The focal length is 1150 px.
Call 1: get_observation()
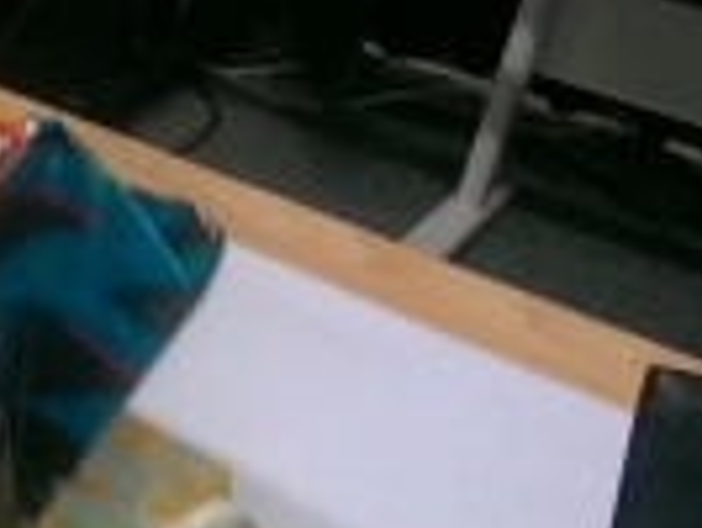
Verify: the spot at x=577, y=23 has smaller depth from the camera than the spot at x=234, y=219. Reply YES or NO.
NO
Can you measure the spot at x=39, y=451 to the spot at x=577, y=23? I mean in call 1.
Roughly 5.1 feet
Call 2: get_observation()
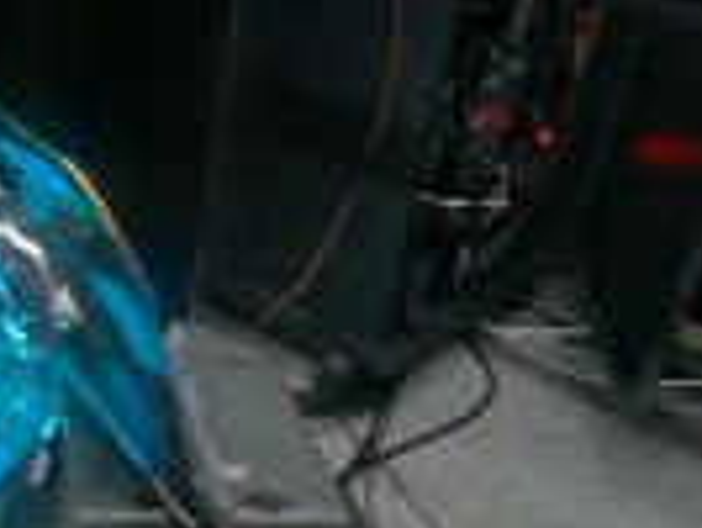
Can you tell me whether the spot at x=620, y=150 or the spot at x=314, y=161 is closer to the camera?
The spot at x=314, y=161
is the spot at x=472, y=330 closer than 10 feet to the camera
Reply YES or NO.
YES
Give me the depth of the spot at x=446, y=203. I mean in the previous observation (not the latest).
Roughly 6.1 feet
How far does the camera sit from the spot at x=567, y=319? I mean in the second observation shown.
Roughly 7.1 feet
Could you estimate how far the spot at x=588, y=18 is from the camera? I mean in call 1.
Roughly 5.7 feet
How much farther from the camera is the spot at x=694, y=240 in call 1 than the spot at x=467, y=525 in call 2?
1.2 feet
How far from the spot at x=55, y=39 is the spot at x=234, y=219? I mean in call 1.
Roughly 4.2 feet
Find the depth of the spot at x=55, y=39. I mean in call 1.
Roughly 5.7 feet
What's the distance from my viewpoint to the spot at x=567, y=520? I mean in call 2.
Roughly 5.4 feet
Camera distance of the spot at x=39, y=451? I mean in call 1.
Roughly 1.0 feet
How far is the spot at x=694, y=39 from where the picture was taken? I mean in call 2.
Roughly 5.9 feet
